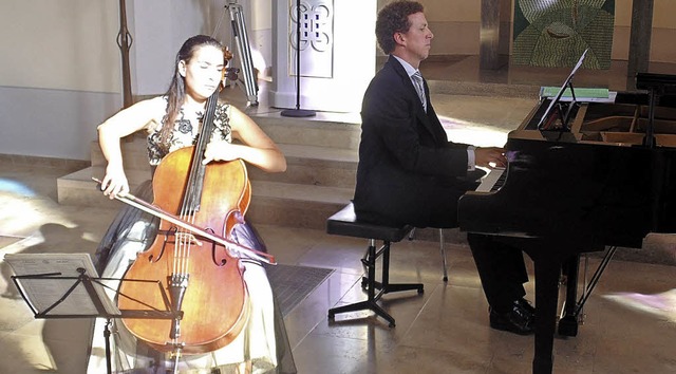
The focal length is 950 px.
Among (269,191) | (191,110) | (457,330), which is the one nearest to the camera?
(191,110)

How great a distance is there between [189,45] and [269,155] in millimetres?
461

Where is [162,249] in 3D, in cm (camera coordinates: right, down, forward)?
(-54, 19, 293)

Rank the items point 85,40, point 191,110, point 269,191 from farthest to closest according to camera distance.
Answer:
point 85,40 > point 269,191 > point 191,110

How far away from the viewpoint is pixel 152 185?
3047 millimetres

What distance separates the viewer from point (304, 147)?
5945 mm

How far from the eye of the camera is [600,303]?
4.28m

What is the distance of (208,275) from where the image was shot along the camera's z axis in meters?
2.92

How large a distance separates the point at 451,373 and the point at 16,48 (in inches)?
178

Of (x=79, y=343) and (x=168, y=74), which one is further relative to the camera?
(x=168, y=74)

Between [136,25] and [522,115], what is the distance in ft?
8.82

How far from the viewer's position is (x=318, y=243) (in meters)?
5.11

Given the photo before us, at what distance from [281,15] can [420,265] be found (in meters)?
2.36

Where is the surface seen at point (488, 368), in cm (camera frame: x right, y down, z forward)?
(57, 69, 361)

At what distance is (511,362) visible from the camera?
3662 mm

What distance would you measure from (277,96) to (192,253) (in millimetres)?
3676

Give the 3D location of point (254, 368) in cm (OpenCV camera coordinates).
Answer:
(-28, 61, 323)

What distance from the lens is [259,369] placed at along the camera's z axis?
3234 millimetres

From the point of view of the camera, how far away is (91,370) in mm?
3232

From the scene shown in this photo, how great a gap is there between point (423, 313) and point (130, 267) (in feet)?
5.28

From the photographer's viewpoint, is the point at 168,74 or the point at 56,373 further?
the point at 168,74

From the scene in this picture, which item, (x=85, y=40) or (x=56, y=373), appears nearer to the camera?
(x=56, y=373)

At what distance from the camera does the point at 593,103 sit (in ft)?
12.9
